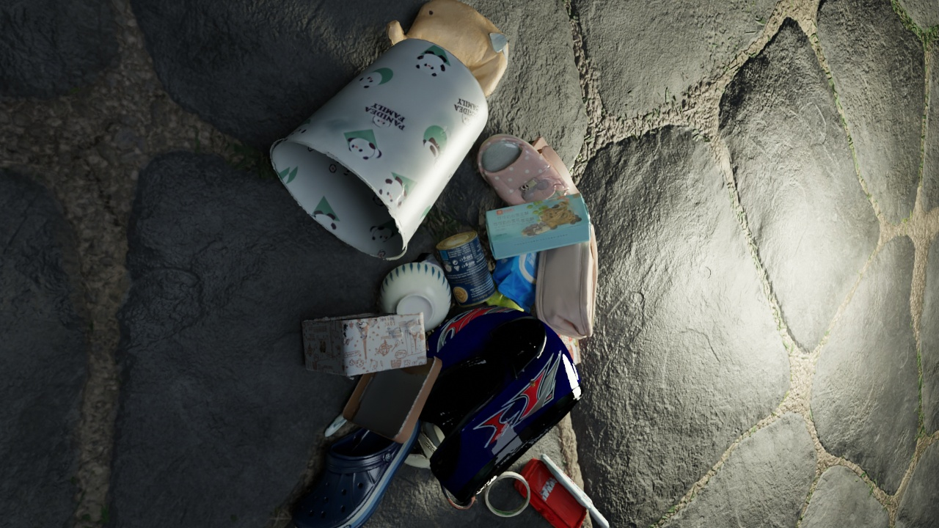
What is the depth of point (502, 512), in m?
1.25
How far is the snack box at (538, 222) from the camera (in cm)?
116.1
